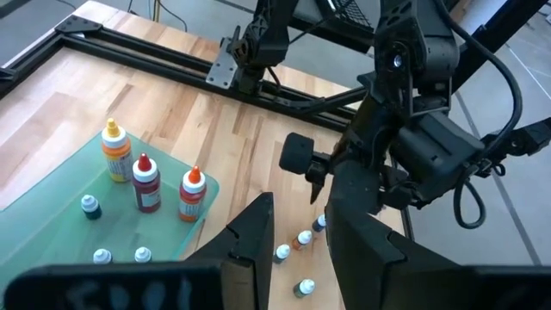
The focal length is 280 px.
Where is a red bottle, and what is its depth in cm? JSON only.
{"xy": [146, 179], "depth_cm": 33.8}
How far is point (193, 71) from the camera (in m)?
0.599
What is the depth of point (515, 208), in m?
2.071
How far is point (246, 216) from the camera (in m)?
0.083
